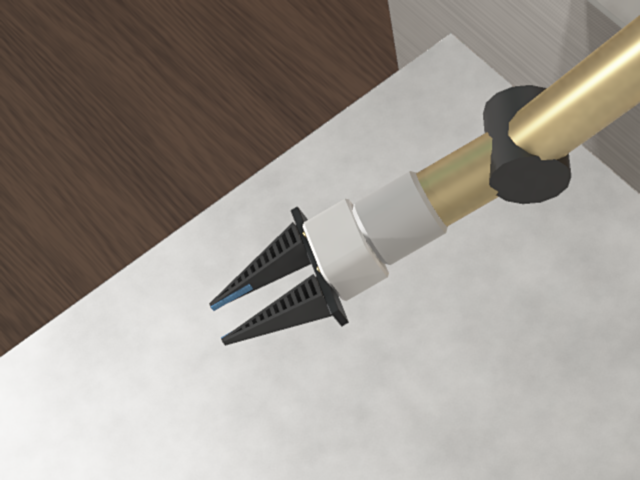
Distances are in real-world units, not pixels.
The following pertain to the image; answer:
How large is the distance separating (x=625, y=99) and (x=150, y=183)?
1.845 metres

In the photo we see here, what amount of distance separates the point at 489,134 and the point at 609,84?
152 mm

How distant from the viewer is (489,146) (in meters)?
1.421

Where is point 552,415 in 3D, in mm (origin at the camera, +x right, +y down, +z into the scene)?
(189, 143, 1827)

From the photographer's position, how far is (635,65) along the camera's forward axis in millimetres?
1258

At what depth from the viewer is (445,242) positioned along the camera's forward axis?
1.935 m

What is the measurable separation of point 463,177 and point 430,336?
18.81 inches

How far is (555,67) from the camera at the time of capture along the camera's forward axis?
7.657ft

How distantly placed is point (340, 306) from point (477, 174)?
120 mm

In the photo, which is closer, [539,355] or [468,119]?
[539,355]

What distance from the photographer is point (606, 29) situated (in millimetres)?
2183

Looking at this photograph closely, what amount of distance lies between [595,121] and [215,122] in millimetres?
1836

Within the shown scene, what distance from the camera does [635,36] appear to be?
4.095 feet

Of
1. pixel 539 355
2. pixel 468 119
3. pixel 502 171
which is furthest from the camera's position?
pixel 468 119

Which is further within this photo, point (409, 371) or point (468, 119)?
point (468, 119)

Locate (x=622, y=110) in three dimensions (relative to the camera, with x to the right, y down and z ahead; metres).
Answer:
(0.177, -0.076, 1.313)

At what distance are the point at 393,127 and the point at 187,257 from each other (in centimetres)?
22.1

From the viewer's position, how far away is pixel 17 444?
1.875 meters

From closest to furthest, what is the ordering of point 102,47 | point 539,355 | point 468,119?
point 539,355
point 468,119
point 102,47

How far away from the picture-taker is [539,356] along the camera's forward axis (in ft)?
6.101

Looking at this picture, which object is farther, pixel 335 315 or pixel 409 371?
pixel 409 371

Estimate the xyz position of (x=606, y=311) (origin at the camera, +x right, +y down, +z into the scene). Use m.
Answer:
(0.239, 0.060, 1.876)

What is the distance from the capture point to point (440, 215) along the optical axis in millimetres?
1428
